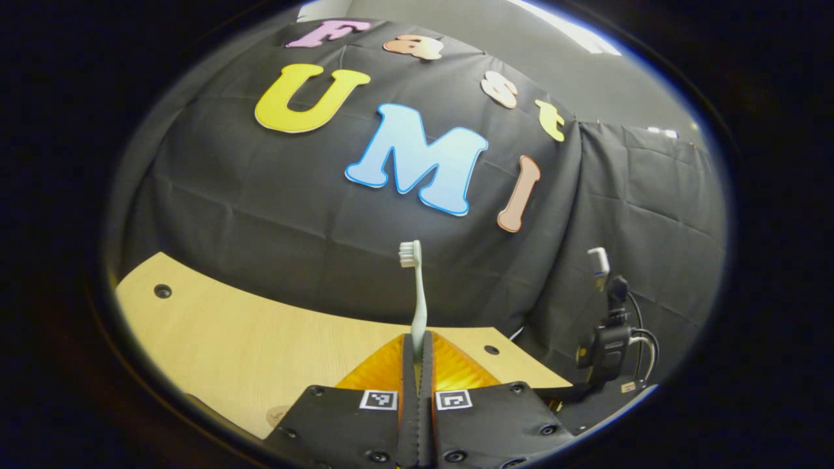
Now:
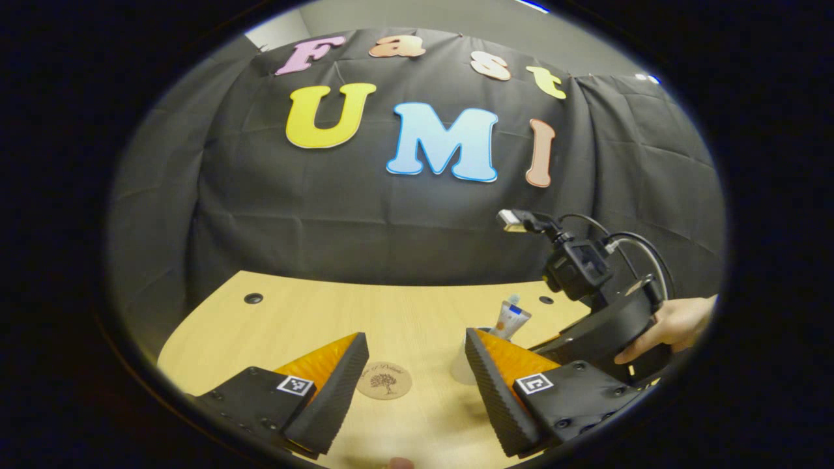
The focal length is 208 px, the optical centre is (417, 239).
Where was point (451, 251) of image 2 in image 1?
[393, 285]
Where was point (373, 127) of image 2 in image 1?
[348, 122]
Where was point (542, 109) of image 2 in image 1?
[536, 147]
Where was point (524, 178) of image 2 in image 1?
[495, 219]
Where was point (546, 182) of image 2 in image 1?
[515, 227]
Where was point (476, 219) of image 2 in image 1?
[429, 254]
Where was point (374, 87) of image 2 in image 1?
[368, 79]
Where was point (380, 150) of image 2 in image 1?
[345, 150]
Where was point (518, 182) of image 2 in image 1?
[488, 221]
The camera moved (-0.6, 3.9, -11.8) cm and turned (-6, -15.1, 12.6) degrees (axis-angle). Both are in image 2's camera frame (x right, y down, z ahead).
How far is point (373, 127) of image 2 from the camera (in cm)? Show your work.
In image 1: (348, 122)
Lens distortion: too large to triangulate
Depth ≈ 64.0 cm
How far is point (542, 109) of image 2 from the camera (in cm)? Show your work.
In image 1: (536, 147)
Lens distortion: too large to triangulate
Depth ≈ 66.7 cm
